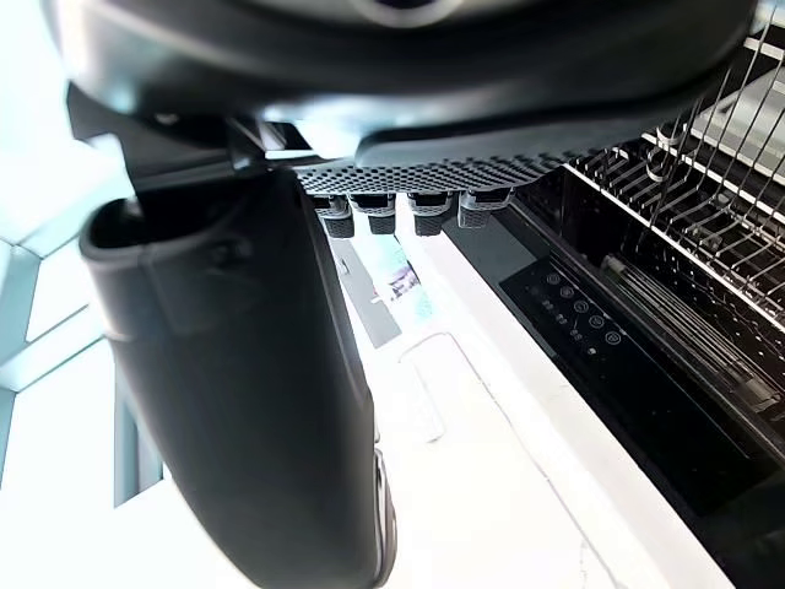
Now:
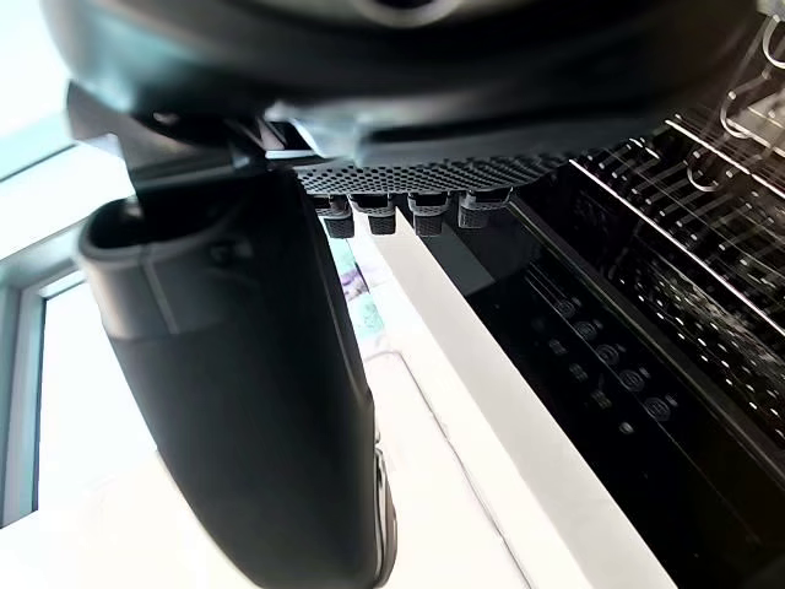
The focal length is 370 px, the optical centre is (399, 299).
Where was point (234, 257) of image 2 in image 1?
on the gripper
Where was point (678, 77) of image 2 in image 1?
on the gripper
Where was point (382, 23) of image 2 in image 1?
on the gripper
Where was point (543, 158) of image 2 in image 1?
on the gripper
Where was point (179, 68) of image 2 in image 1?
on the gripper
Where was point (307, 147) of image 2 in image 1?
on the gripper
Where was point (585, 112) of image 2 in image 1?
on the gripper
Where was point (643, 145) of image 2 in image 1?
[616, 150]
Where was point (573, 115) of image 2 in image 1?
on the gripper
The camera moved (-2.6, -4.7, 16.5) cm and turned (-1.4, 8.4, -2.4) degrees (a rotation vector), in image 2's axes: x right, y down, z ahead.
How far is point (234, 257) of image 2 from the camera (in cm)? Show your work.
Match in image 1: it moves with the camera, so can't triangulate
Depth by eye ≈ 4.9 cm
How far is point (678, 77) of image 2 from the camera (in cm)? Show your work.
Match in image 1: it moves with the camera, so can't triangulate
Depth by eye ≈ 4.8 cm
